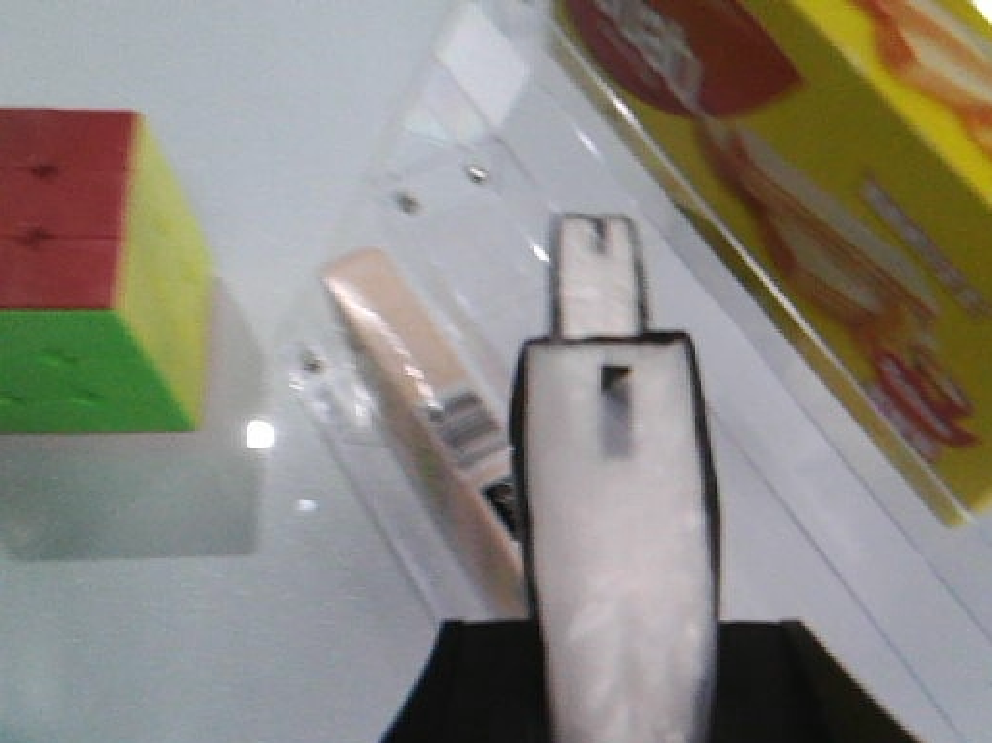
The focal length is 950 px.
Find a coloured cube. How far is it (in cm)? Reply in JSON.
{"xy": [101, 249], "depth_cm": 32.5}
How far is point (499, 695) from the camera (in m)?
0.10
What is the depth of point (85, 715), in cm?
34.6
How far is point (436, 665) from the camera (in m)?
0.10
